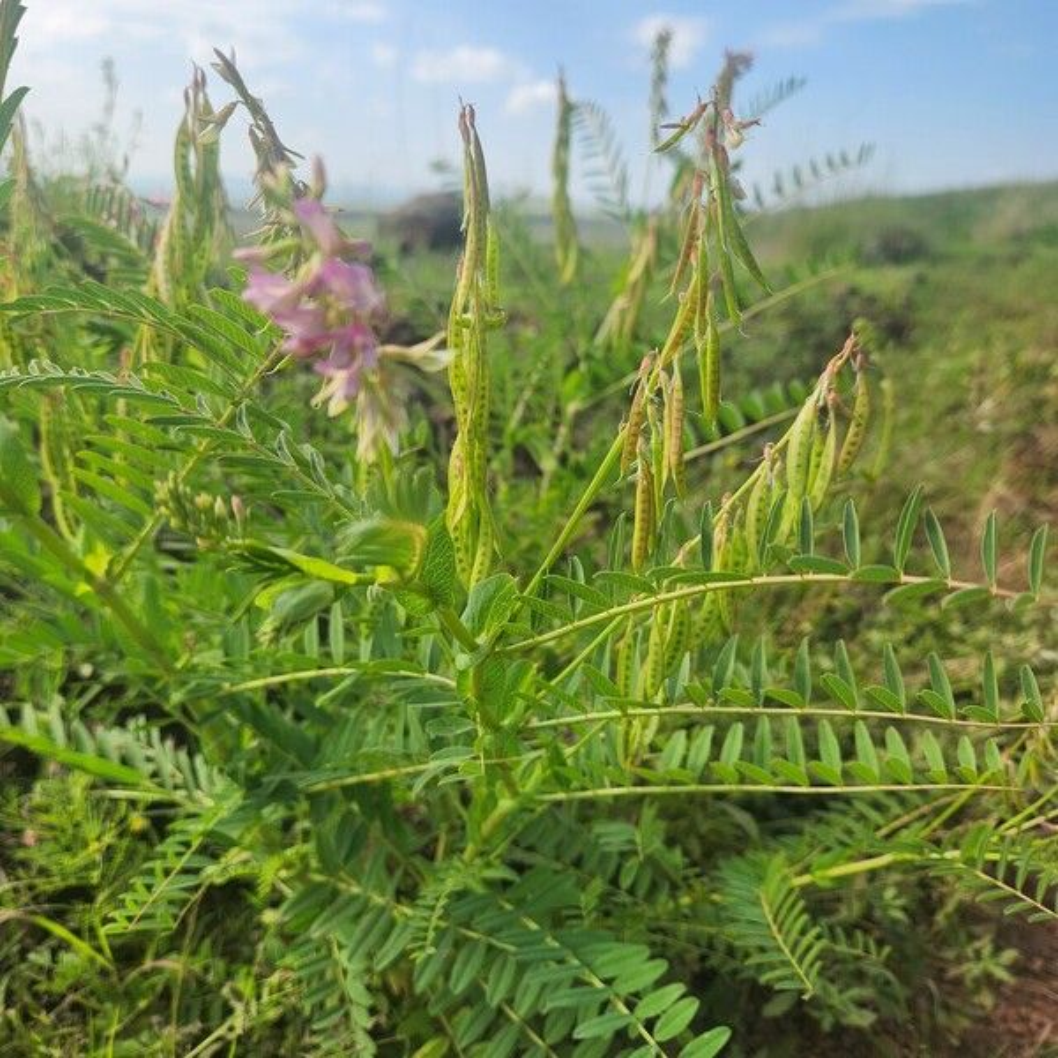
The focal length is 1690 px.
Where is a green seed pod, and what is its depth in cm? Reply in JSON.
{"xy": [709, 369], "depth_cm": 43.4}
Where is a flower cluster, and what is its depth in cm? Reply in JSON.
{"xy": [321, 304], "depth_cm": 36.3}
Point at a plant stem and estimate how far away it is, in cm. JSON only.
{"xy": [722, 586], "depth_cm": 44.9}
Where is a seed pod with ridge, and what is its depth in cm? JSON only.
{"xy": [642, 512], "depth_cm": 44.6}
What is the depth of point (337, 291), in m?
0.361
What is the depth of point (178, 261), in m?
0.545
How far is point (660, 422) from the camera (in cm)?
44.2
